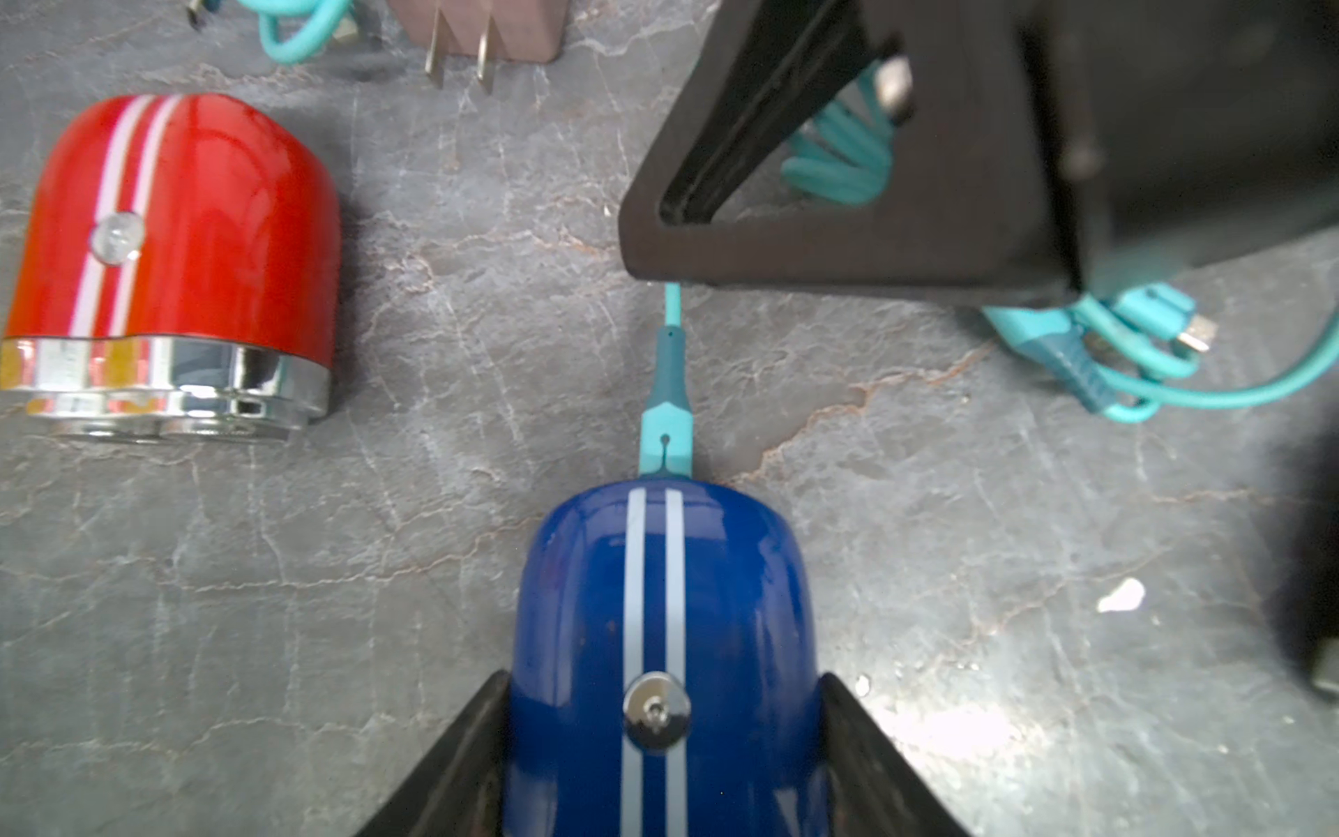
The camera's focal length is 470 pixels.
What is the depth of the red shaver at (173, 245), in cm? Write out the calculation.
True size ≈ 6.7 cm
Endpoints: (162, 438), (182, 94)
Size in the image = sqrt((182 - 162)^2 + (438 - 94)^2) = 345 px
Distance from the camera = focal length * true size / size in the image = 470 * 6.7 / 345 = 9.1 cm
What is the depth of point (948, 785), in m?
0.11
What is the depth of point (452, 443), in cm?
11.7
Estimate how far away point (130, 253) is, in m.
0.09
